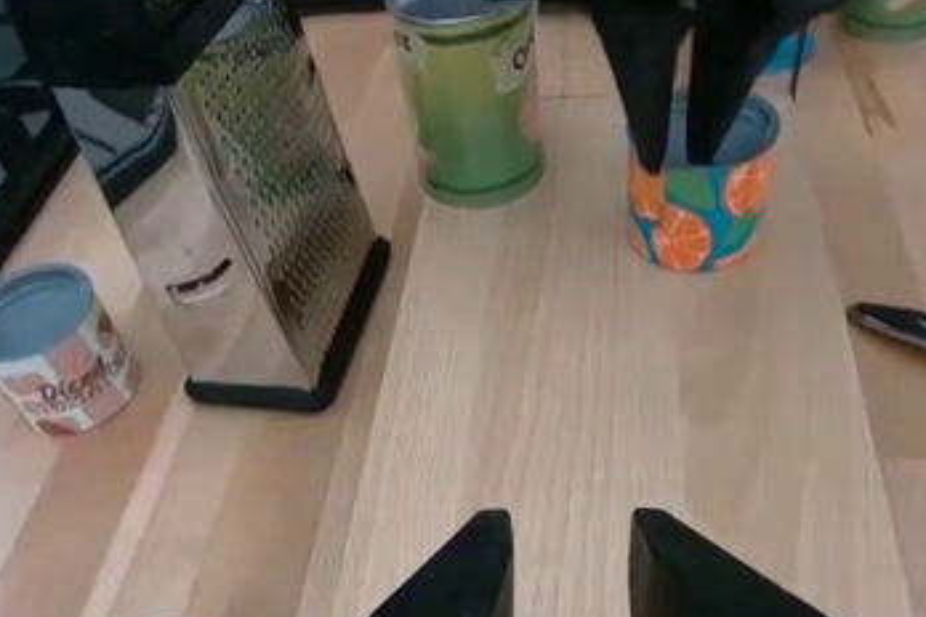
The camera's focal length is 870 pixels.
(1) Suppose an object were set at the exact midpoint of the grater at column 262, row 198 and the orange-printed can at column 703, row 198. Would it show up right of the grater at column 262, row 198 in the image?
Solution: yes
(2) To move the view from the grater at column 262, row 198 over to the orange-printed can at column 703, row 198, should the frame pan left or right?
Solution: right
